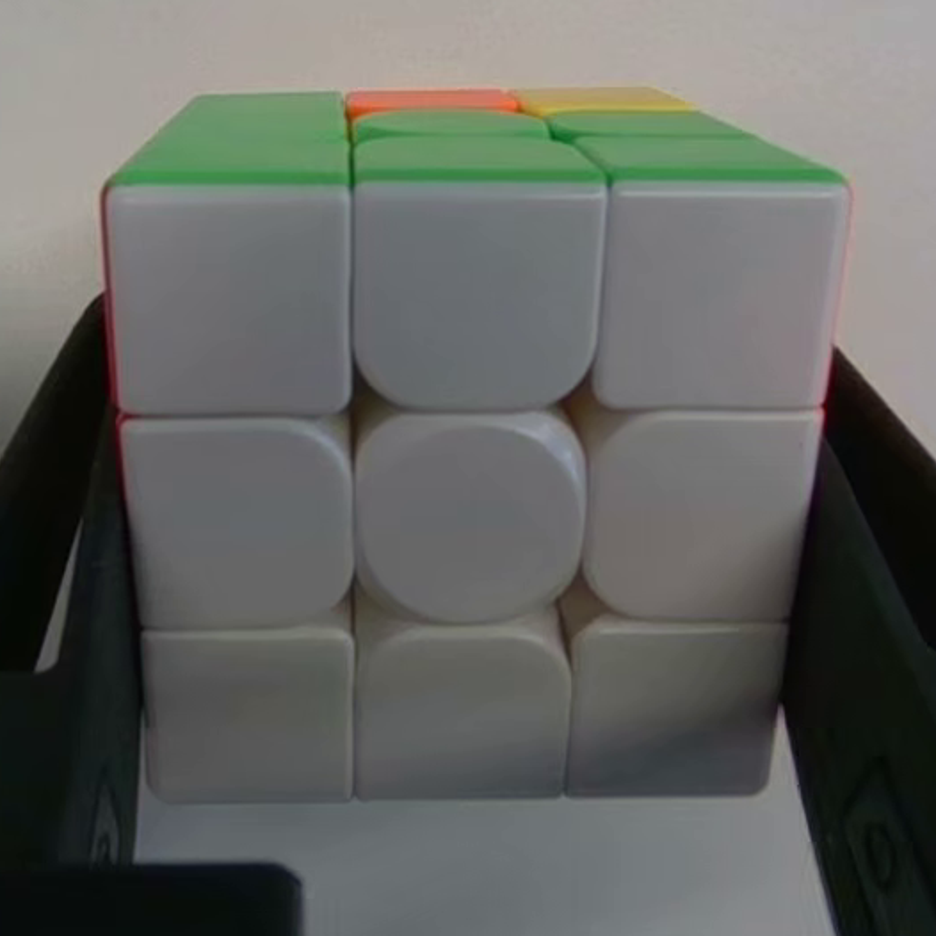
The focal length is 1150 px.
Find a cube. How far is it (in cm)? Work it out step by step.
Location: (461, 484)
Edge pixels: (356, 517), (584, 517)
Size in the image = 584 - 356 = 228 px
True size: about 2.0 cm
Distance from the camera = focal length * true size / size in the image = 1150 * 2.0 / 228 = 10.1 cm
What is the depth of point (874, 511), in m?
0.104
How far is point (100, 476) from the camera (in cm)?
10.0
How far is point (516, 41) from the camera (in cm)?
18.2
